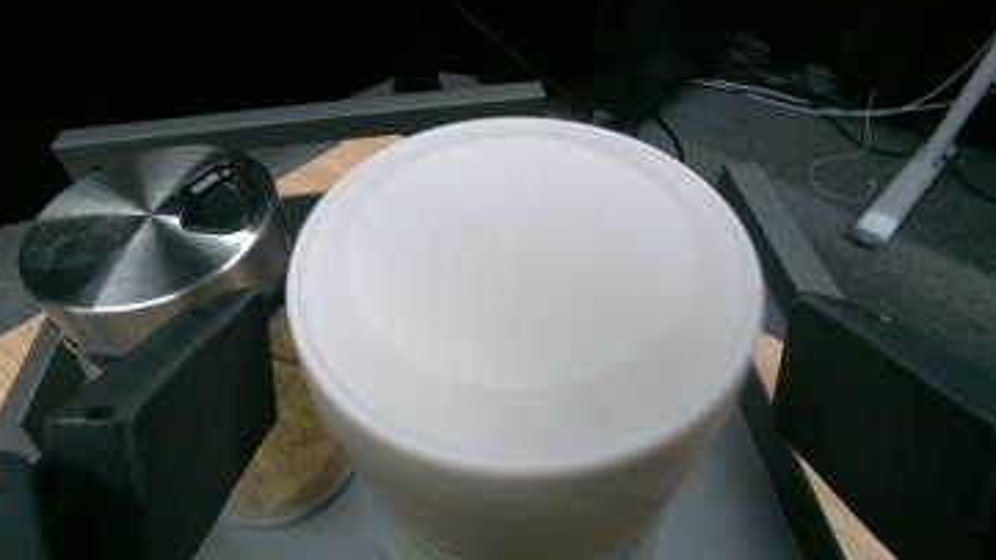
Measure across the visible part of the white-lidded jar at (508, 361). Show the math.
Physical size ≈ 5.7 cm
Edge pixels: (302, 361), (749, 361)
Size in pixels = 749 − 302 = 447 px
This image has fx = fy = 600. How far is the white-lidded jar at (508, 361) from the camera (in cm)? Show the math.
Distance = focal length × physical size / size in pixels = 600 × 5.7 / 447 = 7.7 cm
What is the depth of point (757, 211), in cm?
21.5
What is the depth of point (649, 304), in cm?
8.1
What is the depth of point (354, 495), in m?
0.210
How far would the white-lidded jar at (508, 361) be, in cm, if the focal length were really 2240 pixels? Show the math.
Distance = focal length × physical size / size in pixels = 2240 × 5.7 / 447 = 28.6 cm
